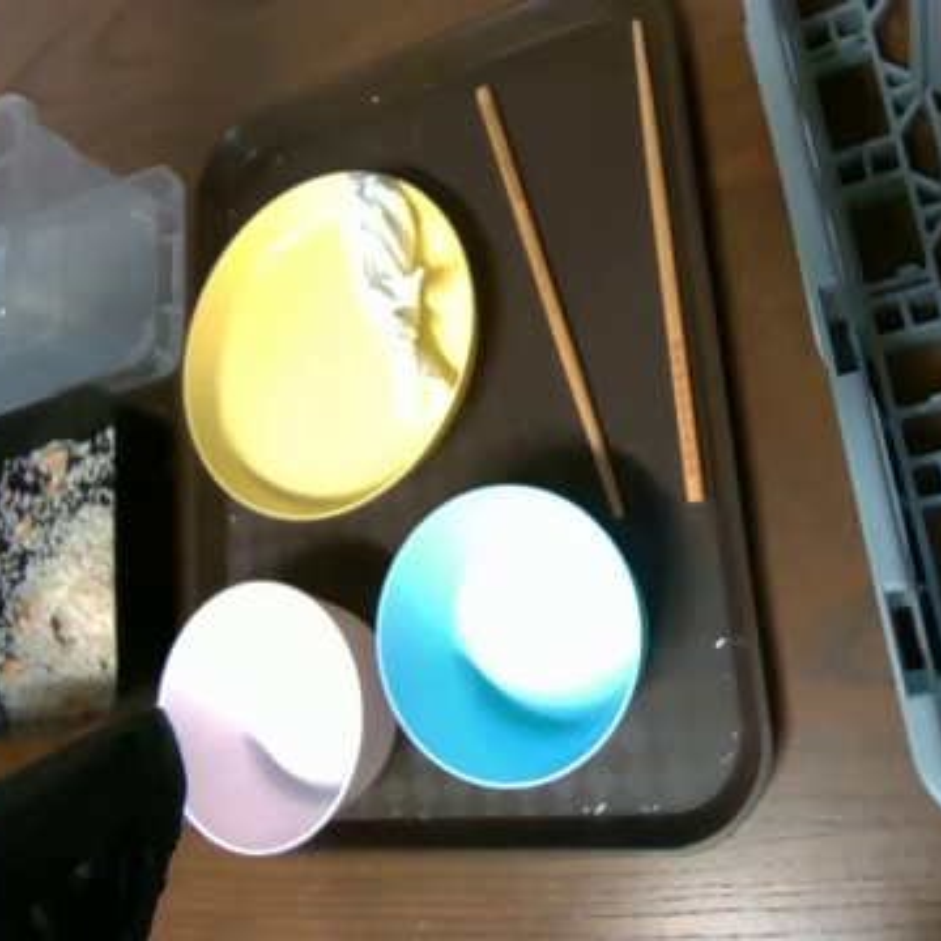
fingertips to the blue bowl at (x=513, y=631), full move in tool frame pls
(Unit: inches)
The gripper should go 1.3 inches to the left, 6.1 inches down and 9.6 inches forward.
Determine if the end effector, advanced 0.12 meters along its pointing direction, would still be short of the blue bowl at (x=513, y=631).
yep
